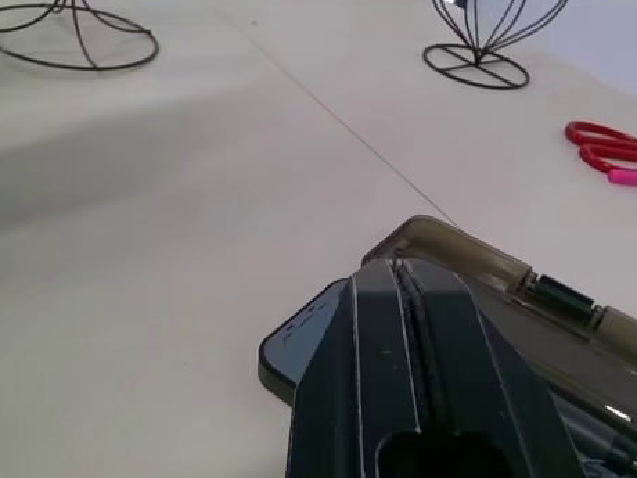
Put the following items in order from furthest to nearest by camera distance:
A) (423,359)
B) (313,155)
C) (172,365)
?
(313,155), (172,365), (423,359)

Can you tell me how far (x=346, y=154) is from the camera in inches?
17.48

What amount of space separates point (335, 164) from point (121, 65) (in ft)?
0.761

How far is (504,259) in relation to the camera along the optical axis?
0.345 meters

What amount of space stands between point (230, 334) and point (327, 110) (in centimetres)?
29.5

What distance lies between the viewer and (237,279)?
30.3 centimetres

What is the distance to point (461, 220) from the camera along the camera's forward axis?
1.285 feet

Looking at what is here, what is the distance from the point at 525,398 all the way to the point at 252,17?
697 millimetres

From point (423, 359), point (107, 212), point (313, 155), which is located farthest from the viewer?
point (313, 155)

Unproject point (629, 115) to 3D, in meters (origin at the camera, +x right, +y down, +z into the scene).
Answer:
(0.352, -0.139, 0.617)

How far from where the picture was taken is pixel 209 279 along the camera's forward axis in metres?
0.300

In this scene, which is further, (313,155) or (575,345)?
(313,155)

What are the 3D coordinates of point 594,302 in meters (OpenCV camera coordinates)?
(0.170, 0.039, 0.334)

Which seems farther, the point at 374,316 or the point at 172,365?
the point at 172,365

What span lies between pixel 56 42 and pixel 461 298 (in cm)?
55.4

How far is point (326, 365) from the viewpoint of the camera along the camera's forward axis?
6.9 centimetres

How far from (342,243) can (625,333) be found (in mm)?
171

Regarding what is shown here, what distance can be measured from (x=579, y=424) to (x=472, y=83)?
460 millimetres

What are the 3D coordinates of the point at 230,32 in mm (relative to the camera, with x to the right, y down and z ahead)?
(-100, -236, 628)

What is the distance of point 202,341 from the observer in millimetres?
264

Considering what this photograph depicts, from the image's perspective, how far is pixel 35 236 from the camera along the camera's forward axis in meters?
0.307

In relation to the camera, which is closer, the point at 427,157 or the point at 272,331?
the point at 272,331

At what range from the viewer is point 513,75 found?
66.6cm
